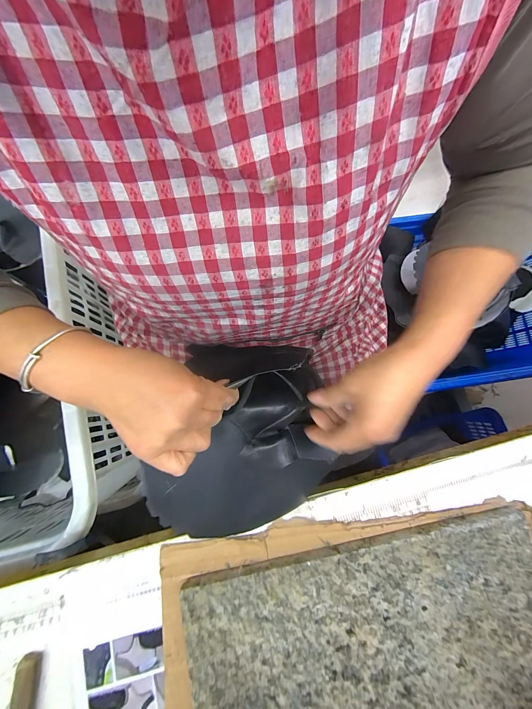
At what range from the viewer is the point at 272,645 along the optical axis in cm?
28.3

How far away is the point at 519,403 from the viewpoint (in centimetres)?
116.4

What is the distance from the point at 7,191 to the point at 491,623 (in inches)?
22.43

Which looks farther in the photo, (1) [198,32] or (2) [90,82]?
(2) [90,82]

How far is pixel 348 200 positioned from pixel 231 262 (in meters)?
0.083

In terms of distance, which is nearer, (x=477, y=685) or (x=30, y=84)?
(x=30, y=84)

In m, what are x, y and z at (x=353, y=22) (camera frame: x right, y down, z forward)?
(0.036, -0.135, 0.109)

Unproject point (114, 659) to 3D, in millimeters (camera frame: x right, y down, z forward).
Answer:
(-169, 340, 301)

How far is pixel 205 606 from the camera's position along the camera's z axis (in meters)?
0.289

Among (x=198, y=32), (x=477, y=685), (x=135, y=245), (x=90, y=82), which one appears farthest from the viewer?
(x=477, y=685)

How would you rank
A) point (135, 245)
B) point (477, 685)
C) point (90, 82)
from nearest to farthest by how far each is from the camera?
point (90, 82) → point (135, 245) → point (477, 685)

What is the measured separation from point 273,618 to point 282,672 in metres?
0.049

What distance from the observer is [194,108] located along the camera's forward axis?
0.406 feet

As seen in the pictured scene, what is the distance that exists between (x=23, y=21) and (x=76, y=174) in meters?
0.054

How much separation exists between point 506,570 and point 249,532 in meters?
0.287

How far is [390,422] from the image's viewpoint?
0.245 metres

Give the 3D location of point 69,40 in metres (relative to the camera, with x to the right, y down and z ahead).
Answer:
(-0.084, -0.134, 0.115)

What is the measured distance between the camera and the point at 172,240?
0.178 metres

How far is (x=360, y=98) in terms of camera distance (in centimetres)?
12.5

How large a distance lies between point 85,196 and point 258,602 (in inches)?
15.55

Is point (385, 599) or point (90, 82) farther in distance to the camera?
point (385, 599)

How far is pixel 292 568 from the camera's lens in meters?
0.297

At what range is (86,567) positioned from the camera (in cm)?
31.9
